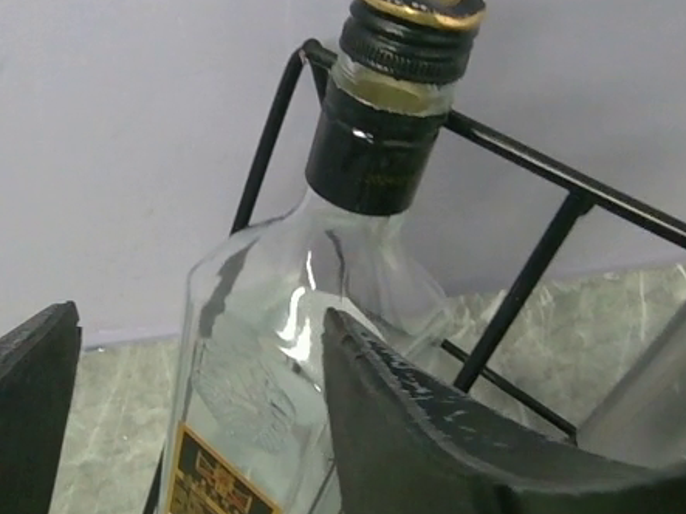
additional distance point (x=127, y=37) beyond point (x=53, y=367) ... 7.3 cm
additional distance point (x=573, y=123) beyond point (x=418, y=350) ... 6.7 cm
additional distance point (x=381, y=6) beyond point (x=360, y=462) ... 3.3 cm
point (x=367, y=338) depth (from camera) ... 12.5 cm
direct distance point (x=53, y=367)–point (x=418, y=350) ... 10.4 cm
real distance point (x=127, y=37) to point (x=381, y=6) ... 8.8 cm
